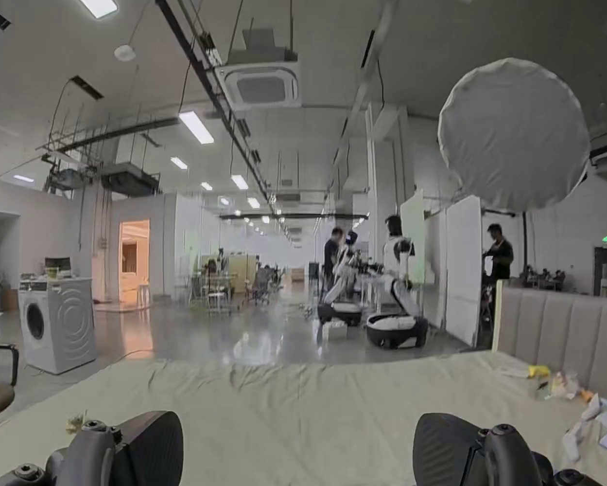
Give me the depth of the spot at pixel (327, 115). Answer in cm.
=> 718
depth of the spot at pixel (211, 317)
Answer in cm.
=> 507
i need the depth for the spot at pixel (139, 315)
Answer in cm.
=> 499
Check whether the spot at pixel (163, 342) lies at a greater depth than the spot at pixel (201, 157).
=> No
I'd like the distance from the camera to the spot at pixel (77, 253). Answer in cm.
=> 613
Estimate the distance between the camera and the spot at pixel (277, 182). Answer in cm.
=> 885
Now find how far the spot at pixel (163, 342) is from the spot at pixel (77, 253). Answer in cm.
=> 543
